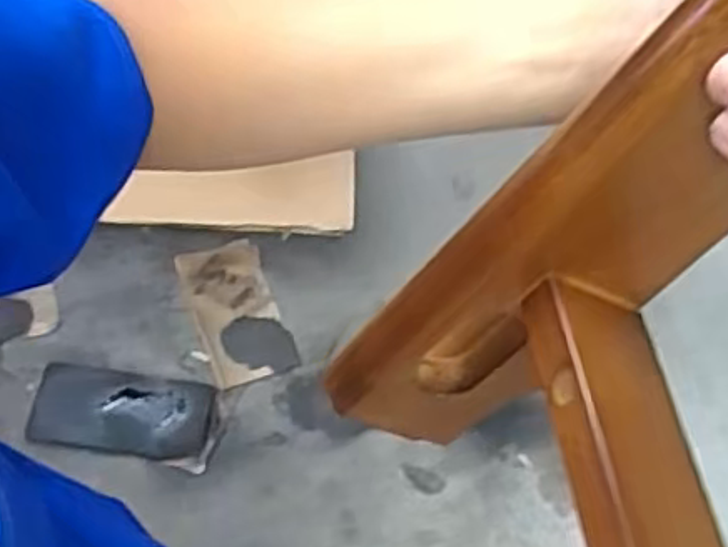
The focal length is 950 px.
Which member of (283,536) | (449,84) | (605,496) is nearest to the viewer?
(605,496)

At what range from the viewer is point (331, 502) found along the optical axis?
5.317 ft

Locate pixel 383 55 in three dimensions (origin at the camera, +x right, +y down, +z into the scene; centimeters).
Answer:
(0.7, -8.5, 37.3)

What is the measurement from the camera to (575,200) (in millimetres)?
315

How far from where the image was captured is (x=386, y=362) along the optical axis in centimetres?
39.2

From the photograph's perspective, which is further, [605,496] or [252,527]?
[252,527]

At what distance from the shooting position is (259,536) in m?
1.595

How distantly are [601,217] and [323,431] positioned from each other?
1.403 meters

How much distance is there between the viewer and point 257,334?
1785 millimetres

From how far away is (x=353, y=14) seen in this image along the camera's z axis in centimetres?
38.5

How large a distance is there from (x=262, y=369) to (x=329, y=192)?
354 millimetres

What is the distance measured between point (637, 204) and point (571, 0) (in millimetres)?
86

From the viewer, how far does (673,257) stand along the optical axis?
33.3cm

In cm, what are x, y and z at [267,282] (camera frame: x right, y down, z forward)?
(-18.7, 1.8, 184.3)

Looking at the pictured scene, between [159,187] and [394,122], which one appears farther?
[159,187]

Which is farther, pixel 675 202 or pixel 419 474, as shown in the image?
pixel 419 474

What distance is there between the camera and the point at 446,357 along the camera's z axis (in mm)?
407

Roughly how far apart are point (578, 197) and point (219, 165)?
19.1 cm

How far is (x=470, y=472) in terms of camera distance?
1.663 meters

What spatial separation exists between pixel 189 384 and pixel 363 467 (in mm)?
350

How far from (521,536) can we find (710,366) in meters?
0.527

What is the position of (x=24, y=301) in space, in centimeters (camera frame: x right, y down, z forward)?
(-63.9, 5.2, 176.5)

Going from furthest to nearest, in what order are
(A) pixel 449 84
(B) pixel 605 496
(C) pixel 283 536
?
1. (C) pixel 283 536
2. (A) pixel 449 84
3. (B) pixel 605 496
